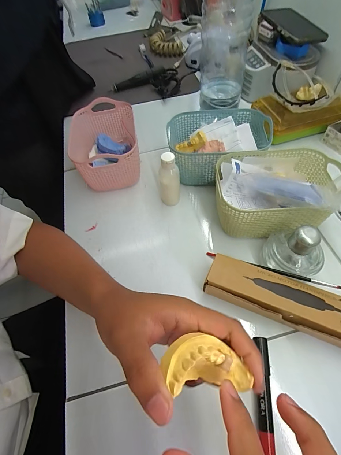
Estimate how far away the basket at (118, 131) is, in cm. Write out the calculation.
Edge pixels: (103, 97), (103, 192)
Actual size ≈ 18.7 cm
Size in the image = 192 - 97 = 95 px
Focal length ≈ 240 px
Distance = focal length · actual size / size in the image = 240 · 18.7 / 95 = 47.2 cm
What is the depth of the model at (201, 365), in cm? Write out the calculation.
Edge pixels: (163, 375), (252, 376)
Actual size ≈ 6.2 cm
Size in the image = √((252 - 163)² + (376 - 375)²) = 89 px
Distance = focal length · actual size / size in the image = 240 · 6.2 / 89 = 16.7 cm
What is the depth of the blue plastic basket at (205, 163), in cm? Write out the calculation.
Edge pixels: (167, 140), (272, 140)
Actual size ≈ 19.6 cm
Size in the image = 272 - 167 = 105 px
Distance = focal length · actual size / size in the image = 240 · 19.6 / 105 = 44.8 cm
